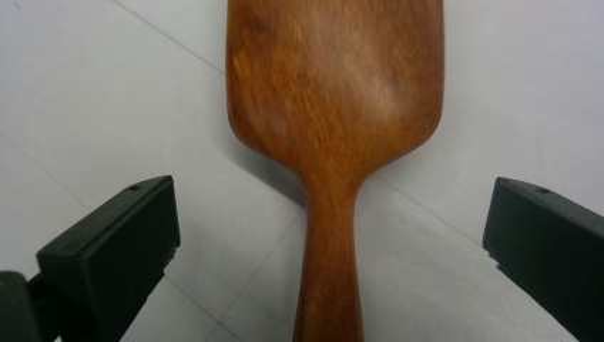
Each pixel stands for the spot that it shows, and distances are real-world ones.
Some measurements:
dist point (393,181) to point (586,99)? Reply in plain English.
Around 9.7 centimeters.

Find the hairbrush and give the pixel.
No hairbrush in view, so I can't say.

